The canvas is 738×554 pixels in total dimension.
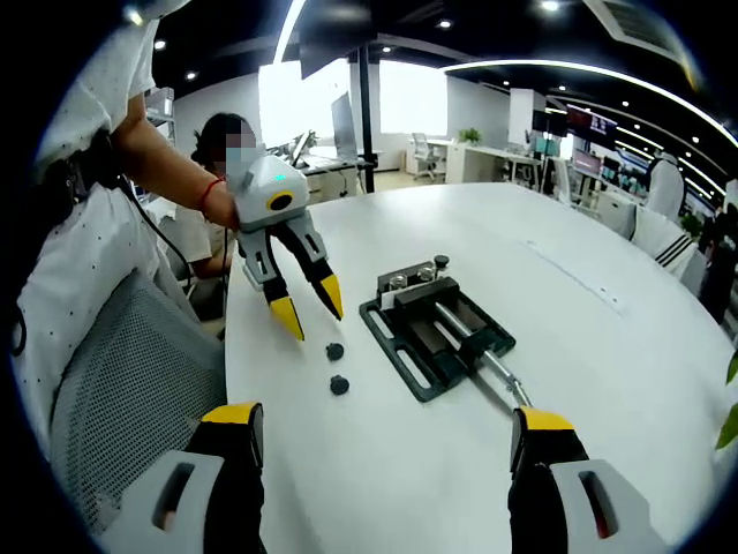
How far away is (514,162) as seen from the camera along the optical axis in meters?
2.642

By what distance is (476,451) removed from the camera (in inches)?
6.43

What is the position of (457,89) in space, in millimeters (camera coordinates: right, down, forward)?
(1637, -4265, 3696)

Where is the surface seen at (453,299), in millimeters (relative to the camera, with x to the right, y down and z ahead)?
(89, 12, 285)

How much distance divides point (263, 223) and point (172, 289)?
0.679ft

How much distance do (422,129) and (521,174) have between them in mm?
2389

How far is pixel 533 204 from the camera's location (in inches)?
27.73

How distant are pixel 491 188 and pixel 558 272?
23.67 inches

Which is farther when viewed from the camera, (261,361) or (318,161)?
(318,161)

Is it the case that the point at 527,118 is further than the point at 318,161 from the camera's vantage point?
Yes

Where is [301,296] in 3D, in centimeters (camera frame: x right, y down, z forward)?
(-11.4, 0.9, 34.2)

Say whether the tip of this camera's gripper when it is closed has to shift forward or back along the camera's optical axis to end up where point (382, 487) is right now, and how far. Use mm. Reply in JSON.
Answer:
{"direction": "forward", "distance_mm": 20}

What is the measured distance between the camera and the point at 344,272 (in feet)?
1.263

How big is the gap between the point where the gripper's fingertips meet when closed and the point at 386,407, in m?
0.094

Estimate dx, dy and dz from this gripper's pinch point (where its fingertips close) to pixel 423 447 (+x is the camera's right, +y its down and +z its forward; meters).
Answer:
(0.033, 0.071, 0.048)

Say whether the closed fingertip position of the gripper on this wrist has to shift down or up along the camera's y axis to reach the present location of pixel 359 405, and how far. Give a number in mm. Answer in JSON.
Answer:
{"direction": "down", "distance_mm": 46}

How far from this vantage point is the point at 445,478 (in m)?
0.148

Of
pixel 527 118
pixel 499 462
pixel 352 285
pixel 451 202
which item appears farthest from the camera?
pixel 527 118

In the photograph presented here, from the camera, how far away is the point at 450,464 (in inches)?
6.20

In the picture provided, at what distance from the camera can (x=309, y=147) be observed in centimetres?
287.7

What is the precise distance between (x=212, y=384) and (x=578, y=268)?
25.68 inches

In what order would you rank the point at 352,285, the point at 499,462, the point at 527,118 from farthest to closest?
the point at 527,118, the point at 352,285, the point at 499,462

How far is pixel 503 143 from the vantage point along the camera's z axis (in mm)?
4512

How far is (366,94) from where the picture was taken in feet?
2.507

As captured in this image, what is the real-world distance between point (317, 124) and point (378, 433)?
4.665 meters

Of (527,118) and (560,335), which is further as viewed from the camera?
(527,118)

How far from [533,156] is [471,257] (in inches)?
141.19
